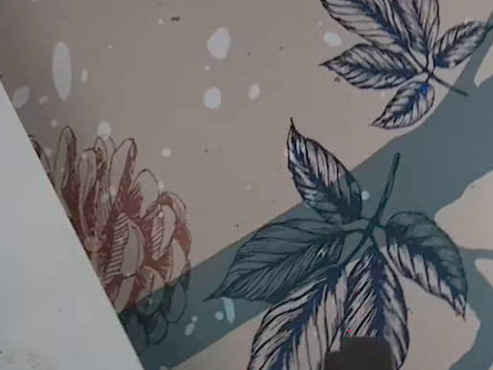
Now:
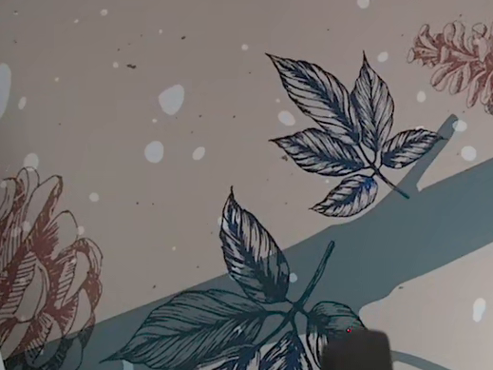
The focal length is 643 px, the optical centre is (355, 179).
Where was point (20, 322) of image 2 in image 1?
[126, 278]
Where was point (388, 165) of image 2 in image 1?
[442, 66]
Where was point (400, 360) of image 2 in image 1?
[482, 256]
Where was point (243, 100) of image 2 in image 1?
[287, 29]
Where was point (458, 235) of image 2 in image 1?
out of view
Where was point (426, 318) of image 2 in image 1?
out of view
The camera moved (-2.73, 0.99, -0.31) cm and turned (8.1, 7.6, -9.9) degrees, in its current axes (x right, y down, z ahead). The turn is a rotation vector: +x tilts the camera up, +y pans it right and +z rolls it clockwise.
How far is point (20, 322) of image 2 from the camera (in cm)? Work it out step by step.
Match in image 1: (126, 278)
Lens distortion: small, but non-square pixels can throw off triangulation
Depth ≈ 72.2 cm
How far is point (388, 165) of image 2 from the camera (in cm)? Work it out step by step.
Match in image 1: (442, 66)
Lens distortion: small, but non-square pixels can throw off triangulation
Depth ≈ 73.7 cm
